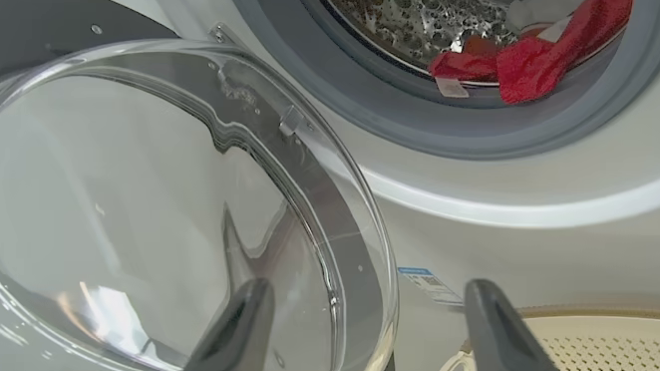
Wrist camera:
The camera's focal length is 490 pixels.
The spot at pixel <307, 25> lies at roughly 44.5 centimeters from the camera.
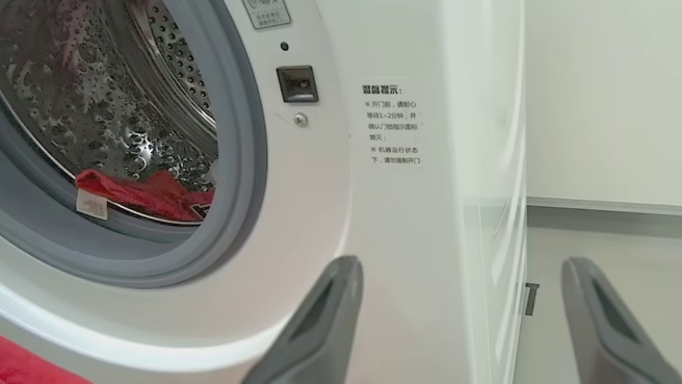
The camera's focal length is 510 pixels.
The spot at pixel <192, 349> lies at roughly 46.1 centimeters from the camera.
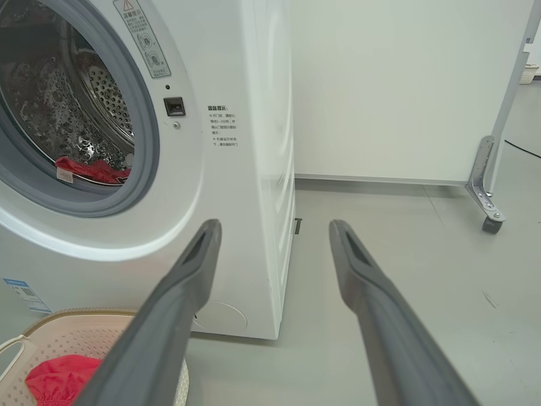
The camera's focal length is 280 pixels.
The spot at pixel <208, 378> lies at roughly 49.1 centimeters from the camera.
